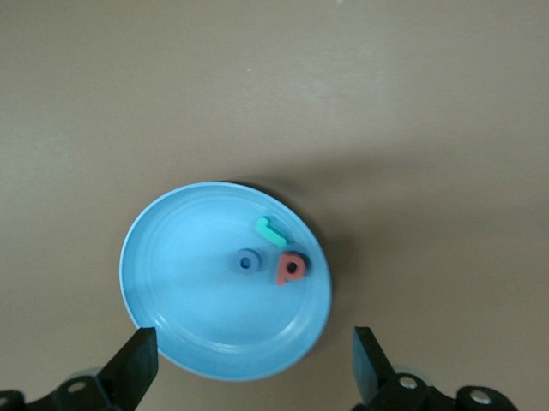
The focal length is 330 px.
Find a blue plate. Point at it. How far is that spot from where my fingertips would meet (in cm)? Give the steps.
Where the fingertips would meet: pixel (256, 334), depth ≈ 16.4 cm
Blue plate: pixel (227, 324), depth ≈ 33.0 cm
Forward = object depth − fingertip depth = 33.0 − 16.4 = 16.6 cm
Right of the fingertips ≈ -3.9 cm
Down from the fingertips ≈ 5.3 cm
Straight-line distance = √(forward² + right² + down²) = √(16.6² + (-3.9)² + 5.3²) = 17.9 cm
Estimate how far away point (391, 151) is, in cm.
28.0
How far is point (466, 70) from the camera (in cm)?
25.9
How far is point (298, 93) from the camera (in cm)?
27.8
